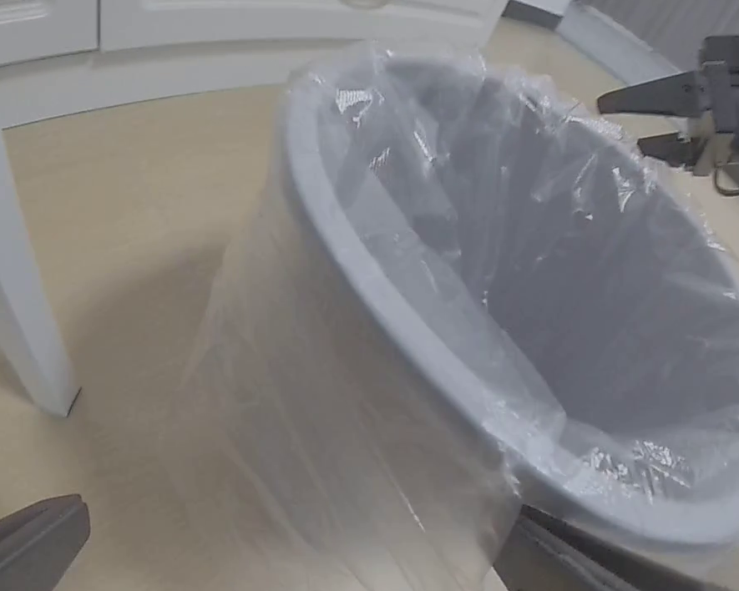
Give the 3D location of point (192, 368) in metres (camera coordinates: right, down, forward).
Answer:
(-0.132, 0.056, 0.306)

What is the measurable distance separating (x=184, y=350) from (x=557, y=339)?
264 mm

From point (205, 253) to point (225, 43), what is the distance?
319 millimetres

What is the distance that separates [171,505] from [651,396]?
0.935 ft

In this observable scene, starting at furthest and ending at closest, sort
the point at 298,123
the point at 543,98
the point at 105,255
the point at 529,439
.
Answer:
the point at 105,255 > the point at 543,98 > the point at 298,123 > the point at 529,439

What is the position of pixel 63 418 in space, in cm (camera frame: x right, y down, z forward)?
(-20.6, 8.6, 24.2)

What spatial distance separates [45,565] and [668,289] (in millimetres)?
278

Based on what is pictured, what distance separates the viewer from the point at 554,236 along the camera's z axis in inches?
9.90

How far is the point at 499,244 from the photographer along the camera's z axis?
0.259 m

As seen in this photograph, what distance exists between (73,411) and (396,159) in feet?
0.866

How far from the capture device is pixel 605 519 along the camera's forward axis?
0.252 ft

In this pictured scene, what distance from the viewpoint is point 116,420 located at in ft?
0.853

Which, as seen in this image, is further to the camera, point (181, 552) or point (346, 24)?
point (346, 24)

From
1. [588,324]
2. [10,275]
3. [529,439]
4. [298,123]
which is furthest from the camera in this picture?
[588,324]

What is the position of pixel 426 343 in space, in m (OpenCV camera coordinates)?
(0.012, 0.010, 0.089)

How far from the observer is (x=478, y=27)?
820 millimetres

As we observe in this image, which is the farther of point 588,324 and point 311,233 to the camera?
point 588,324

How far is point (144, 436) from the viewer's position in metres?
0.263

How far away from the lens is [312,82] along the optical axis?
135mm

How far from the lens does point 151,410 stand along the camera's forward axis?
0.903 ft

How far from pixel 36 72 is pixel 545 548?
56.0 cm

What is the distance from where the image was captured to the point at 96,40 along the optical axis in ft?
1.217

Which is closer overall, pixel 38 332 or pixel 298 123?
pixel 298 123
